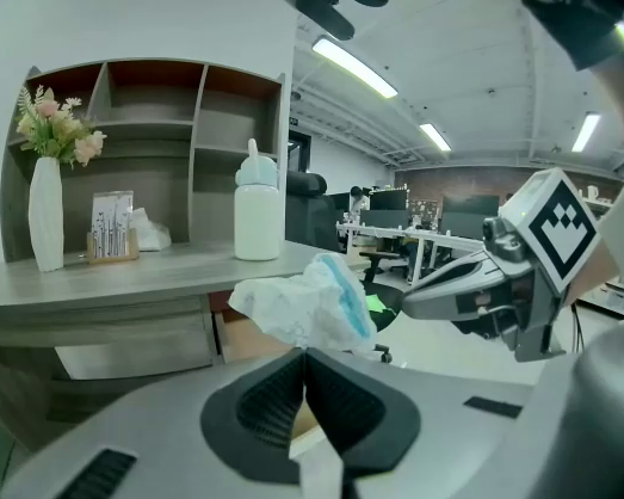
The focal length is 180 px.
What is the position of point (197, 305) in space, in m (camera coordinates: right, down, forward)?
(-0.156, 0.075, 0.210)

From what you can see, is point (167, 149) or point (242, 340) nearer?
point (242, 340)

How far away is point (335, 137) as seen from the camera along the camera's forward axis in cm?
340.3

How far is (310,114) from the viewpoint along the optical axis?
2.878 metres

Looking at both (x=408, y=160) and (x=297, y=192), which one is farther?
(x=408, y=160)

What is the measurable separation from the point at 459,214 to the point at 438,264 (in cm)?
101.2

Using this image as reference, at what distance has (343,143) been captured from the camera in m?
3.669

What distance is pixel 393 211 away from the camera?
224.9 cm

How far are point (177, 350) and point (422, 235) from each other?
2.257 meters

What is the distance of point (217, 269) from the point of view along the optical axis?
23.4 centimetres

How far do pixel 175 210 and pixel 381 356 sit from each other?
49.48 inches

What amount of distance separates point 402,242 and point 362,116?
7.455ft

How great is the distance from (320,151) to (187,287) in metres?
3.884

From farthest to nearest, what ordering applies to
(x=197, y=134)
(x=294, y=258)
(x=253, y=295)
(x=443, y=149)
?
1. (x=443, y=149)
2. (x=197, y=134)
3. (x=294, y=258)
4. (x=253, y=295)

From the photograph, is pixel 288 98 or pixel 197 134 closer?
pixel 197 134

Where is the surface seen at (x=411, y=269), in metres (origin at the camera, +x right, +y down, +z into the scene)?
(1.466, 0.279, 2.477)

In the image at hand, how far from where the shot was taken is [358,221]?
2.870m

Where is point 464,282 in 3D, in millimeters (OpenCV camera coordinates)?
(140, 28, 136)

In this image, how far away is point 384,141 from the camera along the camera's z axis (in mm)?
3470

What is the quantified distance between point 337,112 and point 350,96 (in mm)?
359

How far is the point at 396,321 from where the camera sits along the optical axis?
1431 mm

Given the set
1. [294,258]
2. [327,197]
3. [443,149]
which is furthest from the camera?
[443,149]

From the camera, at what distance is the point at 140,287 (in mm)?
144
